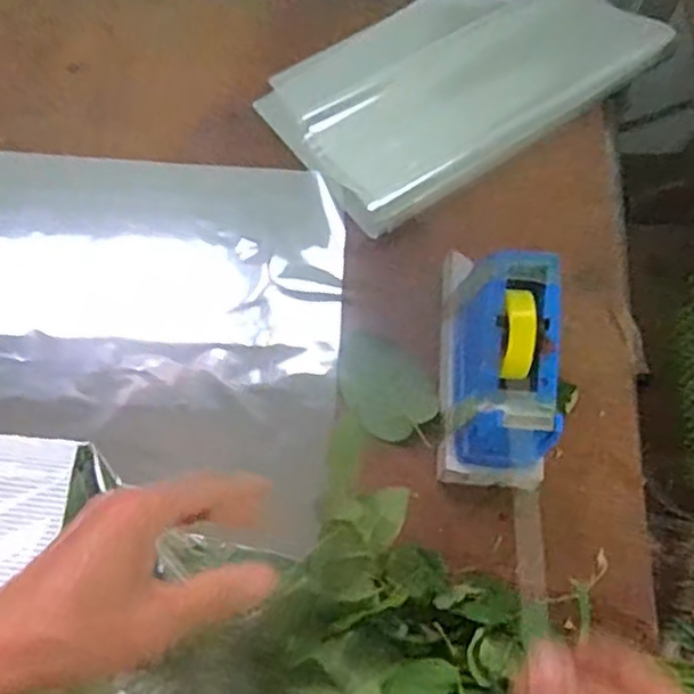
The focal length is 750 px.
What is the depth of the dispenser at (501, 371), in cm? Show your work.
Edges: (504, 250), (499, 486)
True span ≈ 16.7 cm
Span in the image = sqrt((504 - 499)^2 + (486 - 250)^2) = 236 px
Depth = focal length * true span / span in the image = 750 * 16.7 / 236 = 53.1 cm
